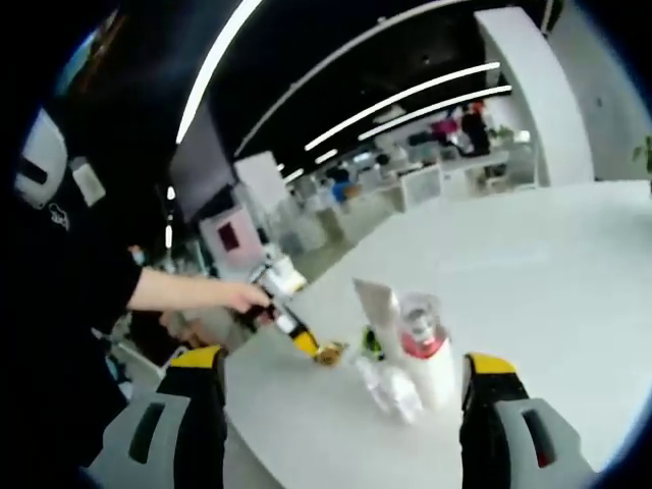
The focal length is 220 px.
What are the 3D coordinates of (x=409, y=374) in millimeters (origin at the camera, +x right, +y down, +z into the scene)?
(71, 119, 187)

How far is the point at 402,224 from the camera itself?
0.975 m

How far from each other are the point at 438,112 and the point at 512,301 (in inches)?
196.18

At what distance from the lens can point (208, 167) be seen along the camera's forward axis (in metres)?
0.593

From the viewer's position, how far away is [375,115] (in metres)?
4.268

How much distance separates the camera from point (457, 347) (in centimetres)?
28.2

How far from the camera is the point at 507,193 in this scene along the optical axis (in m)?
0.743

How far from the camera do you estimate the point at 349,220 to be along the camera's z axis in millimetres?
3003

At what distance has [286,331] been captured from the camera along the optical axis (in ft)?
1.264

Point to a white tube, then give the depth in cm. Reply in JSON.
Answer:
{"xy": [379, 304], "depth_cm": 21.0}

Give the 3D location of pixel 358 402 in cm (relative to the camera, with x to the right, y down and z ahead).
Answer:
(2.9, 22.3, 27.3)

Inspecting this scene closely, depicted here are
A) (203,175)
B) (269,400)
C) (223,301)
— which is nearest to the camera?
(269,400)

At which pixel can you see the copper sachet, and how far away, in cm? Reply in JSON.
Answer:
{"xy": [329, 355], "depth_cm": 39.6}

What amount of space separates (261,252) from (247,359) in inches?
15.67

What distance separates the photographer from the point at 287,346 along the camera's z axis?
19.14 inches

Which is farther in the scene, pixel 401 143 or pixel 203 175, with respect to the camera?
pixel 401 143

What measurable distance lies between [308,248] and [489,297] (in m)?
3.802

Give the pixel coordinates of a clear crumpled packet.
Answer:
(389, 387)

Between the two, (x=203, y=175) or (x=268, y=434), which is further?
(x=203, y=175)

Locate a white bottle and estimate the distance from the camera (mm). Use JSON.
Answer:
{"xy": [425, 357], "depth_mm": 175}

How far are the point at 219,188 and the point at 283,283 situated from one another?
1.441ft
